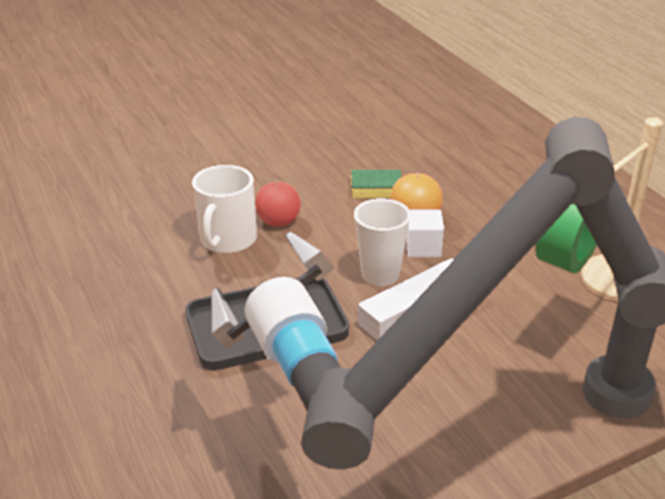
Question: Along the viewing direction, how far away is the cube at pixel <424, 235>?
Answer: roughly 4.3 feet

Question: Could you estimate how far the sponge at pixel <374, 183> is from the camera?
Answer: roughly 4.8 feet

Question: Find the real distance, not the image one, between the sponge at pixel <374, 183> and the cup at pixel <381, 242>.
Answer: roughly 0.9 feet

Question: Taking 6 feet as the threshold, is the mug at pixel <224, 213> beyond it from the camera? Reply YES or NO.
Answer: NO

